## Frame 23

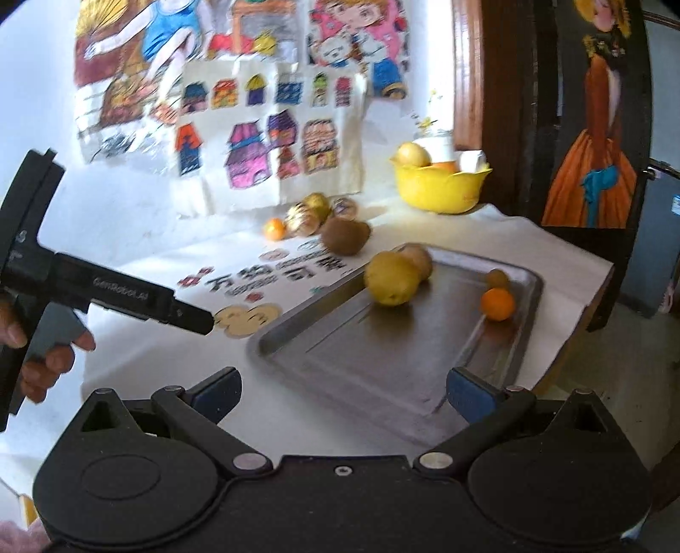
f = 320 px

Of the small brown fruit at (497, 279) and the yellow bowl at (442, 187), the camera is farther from the yellow bowl.
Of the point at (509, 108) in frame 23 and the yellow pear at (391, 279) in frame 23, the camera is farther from the point at (509, 108) in frame 23.
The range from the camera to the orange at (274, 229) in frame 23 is 0.47 metres.
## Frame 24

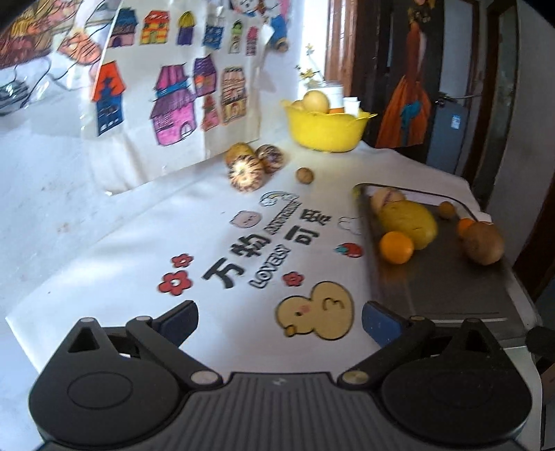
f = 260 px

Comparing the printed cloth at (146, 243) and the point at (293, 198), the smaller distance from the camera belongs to the printed cloth at (146, 243).
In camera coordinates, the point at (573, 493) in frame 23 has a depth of 0.04 metres.
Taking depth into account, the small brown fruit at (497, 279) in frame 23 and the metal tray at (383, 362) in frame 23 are 0.17 metres apart.
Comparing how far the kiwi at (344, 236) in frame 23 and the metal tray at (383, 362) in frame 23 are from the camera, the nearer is the metal tray.
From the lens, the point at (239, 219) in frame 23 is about 0.51 metres away.
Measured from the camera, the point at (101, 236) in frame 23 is 0.38 metres away.
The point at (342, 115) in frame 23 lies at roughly 0.54 metres from the camera.
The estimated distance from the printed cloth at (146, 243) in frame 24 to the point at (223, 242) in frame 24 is 0.09 metres.
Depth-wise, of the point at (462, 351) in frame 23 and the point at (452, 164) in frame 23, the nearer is the point at (462, 351) in frame 23.
